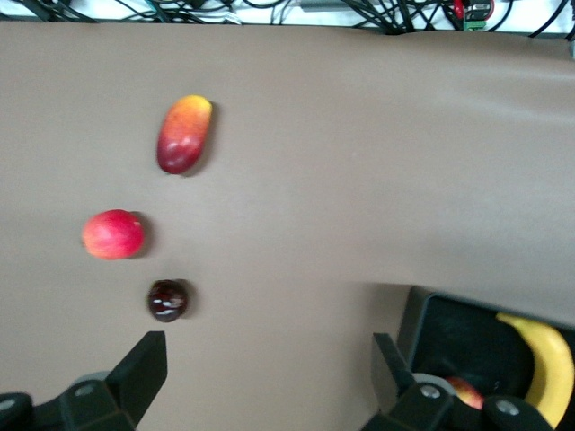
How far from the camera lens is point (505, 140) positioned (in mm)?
499

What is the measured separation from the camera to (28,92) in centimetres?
56.8

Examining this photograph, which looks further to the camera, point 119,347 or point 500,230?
point 119,347

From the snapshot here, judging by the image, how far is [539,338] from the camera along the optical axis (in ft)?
1.514

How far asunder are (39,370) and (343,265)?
52.6 centimetres

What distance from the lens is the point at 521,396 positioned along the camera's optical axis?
49.8cm

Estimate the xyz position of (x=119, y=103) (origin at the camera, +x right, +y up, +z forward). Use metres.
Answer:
(-0.273, 0.186, 0.554)

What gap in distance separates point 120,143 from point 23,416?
530 millimetres

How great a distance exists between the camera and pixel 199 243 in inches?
21.33

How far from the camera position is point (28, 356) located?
1.873 feet

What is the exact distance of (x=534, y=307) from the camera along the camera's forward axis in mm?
497

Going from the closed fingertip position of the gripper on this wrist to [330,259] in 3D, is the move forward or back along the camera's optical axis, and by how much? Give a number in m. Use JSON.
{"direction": "forward", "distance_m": 0.359}

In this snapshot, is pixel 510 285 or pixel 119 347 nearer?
pixel 510 285

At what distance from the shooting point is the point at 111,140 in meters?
0.556

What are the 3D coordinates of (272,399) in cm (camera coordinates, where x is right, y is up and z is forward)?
(-2.7, -27.7, 53.3)

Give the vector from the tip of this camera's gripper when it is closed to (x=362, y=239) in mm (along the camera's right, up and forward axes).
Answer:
(118, 33, 354)

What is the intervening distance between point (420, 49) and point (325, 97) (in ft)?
0.510

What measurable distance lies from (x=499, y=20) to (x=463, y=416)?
1.901ft

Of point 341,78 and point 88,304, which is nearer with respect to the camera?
point 341,78

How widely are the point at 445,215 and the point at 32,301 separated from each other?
67.0 cm

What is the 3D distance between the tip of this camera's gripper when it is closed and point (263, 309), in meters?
0.377

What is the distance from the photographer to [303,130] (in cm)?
52.6

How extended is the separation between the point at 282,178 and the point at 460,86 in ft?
0.961

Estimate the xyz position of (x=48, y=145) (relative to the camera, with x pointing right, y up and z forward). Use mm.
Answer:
(-396, 120, 565)

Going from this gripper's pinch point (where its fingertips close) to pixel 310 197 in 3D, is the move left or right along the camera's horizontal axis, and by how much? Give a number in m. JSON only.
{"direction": "right", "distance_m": 0.040}
